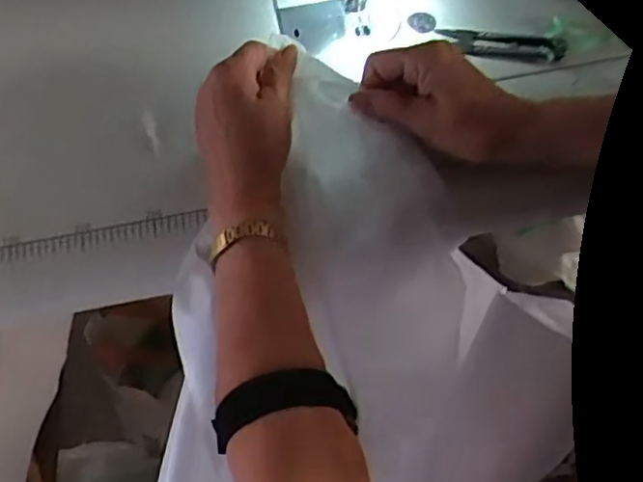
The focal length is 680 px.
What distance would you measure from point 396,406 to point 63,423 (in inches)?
28.34

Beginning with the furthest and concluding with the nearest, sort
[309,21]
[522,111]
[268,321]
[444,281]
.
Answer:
[309,21] > [444,281] > [522,111] > [268,321]

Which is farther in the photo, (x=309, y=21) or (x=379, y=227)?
(x=309, y=21)

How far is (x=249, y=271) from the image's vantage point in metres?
0.392

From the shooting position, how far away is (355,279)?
1.565ft

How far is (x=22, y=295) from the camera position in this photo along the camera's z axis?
1.526 feet

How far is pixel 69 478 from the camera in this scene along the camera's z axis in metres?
0.980

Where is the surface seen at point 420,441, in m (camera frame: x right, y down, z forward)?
(0.062, 0.126, 0.425)

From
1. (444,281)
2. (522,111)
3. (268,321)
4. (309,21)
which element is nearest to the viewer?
(268,321)

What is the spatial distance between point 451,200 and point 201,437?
23.0 cm

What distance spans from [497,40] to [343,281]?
8.95 inches

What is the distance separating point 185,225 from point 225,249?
66 millimetres

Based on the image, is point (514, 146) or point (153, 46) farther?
point (153, 46)

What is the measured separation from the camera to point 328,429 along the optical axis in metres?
0.348

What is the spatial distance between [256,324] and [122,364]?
23.77 inches

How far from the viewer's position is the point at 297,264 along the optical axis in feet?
1.493

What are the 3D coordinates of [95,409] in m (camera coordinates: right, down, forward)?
(-0.335, 0.249, 1.006)

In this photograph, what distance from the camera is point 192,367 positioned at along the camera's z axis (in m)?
0.439

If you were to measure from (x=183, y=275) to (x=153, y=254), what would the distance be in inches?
1.14

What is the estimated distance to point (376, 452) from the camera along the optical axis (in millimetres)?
421

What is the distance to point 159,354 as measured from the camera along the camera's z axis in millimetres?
939

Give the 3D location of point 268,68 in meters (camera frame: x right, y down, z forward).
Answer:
(-0.036, -0.118, 0.466)
